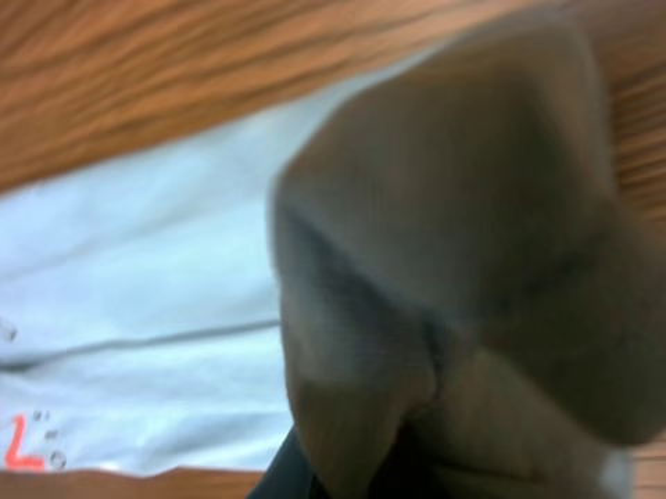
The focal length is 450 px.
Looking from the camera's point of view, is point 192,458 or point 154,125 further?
point 192,458

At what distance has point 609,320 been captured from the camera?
13.4 cm

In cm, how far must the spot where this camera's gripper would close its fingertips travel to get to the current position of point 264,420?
12.9

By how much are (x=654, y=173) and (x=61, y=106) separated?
0.690 feet

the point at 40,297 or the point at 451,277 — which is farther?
the point at 40,297

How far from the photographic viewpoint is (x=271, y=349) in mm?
191

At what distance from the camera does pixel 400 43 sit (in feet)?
0.420

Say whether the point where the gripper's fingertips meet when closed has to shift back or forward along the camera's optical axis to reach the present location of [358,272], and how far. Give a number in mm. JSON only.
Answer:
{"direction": "forward", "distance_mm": 44}

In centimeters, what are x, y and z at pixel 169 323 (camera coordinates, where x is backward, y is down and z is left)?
(-21.0, 3.4, 7.5)

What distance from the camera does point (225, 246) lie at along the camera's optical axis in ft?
0.587

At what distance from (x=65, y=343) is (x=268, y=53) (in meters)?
0.187

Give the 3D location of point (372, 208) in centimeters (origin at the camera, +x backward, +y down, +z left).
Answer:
(-13.6, -1.2, -1.2)

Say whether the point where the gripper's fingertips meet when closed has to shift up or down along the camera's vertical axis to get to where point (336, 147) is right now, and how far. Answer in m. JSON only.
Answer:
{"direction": "up", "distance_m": 0.066}

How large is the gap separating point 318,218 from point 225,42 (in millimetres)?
66

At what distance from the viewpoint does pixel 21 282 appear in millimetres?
227

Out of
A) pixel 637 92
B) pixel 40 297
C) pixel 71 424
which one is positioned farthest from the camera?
pixel 71 424

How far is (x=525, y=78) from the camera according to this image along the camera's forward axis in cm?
12.0

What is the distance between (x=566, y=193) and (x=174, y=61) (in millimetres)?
136

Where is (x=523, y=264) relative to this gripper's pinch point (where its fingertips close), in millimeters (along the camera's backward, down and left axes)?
(-38, -30, -54)

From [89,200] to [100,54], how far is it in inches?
2.42

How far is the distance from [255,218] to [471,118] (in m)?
0.084

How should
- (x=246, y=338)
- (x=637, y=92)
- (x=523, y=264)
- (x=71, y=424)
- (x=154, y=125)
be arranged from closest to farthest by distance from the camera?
(x=637, y=92) → (x=523, y=264) → (x=154, y=125) → (x=246, y=338) → (x=71, y=424)

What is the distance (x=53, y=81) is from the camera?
181mm

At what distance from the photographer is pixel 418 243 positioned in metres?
0.135

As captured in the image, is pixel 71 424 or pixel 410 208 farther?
pixel 71 424

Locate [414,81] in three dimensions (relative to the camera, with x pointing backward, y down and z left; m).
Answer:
(-0.130, -0.049, -0.024)

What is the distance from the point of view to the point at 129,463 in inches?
10.19
